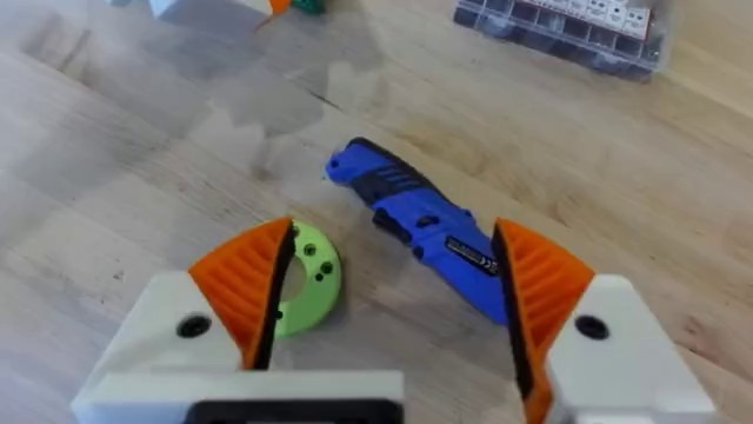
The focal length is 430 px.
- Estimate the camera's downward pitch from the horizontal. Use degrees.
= 79
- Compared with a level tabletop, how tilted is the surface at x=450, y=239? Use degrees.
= 6
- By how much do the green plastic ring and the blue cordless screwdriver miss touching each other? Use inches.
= 1.4
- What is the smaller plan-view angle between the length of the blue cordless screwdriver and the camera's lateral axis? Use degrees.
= 42
